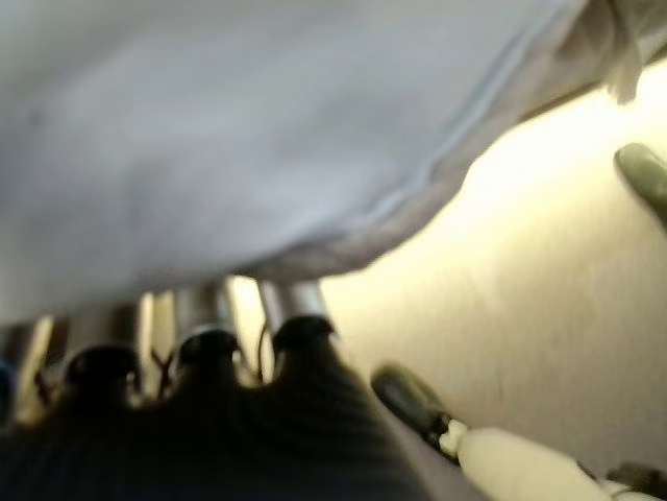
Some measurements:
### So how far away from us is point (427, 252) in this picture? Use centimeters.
59.6

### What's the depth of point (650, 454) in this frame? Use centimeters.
43.2

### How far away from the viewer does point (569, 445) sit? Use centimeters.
46.6

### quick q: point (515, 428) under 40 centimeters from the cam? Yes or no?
No.

